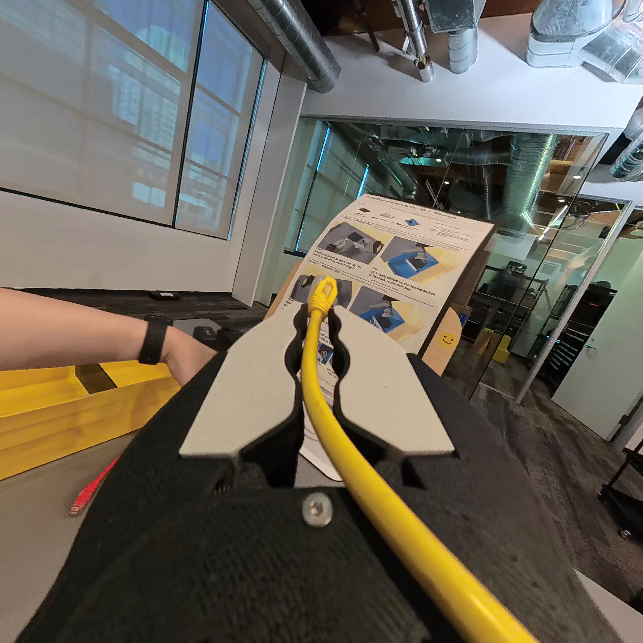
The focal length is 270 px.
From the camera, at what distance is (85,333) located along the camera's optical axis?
30.6 cm

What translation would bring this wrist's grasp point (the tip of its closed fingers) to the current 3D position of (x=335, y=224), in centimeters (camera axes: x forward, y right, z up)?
(42.1, 3.0, 19.6)

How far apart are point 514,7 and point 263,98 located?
2.402 meters

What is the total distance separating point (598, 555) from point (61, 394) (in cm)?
243.3

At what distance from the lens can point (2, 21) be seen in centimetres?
167.1

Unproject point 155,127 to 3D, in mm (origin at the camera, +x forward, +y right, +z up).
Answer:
(2482, -1530, 1782)

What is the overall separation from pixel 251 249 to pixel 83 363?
3.500 m

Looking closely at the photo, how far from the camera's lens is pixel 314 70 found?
108.01 inches

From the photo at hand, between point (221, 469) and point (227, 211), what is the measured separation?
12.391 feet

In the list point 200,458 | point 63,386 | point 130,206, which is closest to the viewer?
point 200,458

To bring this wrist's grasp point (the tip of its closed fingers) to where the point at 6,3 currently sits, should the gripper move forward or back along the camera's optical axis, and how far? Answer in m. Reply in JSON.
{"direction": "forward", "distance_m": 1.511}

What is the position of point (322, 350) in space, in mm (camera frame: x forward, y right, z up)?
(485, 2, -52)

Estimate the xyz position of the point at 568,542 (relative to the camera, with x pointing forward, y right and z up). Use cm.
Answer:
(146.1, 134.0, -119.6)

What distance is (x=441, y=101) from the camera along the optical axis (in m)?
2.412

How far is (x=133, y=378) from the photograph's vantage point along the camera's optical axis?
0.545 m

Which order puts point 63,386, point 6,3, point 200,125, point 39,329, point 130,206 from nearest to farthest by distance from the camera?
point 39,329, point 63,386, point 6,3, point 130,206, point 200,125

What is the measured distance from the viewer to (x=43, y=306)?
0.293 metres

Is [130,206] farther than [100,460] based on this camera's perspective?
Yes

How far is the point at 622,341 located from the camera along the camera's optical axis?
325.6 cm

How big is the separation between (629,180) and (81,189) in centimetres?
475.8

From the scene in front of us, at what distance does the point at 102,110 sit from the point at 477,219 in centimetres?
303.4

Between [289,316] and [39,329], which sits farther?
[39,329]

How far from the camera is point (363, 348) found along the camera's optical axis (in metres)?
0.097

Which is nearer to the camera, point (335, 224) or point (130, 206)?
point (335, 224)

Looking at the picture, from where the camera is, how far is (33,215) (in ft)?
6.705

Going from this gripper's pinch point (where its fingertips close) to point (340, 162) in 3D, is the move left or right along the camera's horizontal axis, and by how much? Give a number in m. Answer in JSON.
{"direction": "right", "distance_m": 0.335}

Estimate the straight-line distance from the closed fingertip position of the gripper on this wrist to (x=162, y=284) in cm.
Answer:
341.8
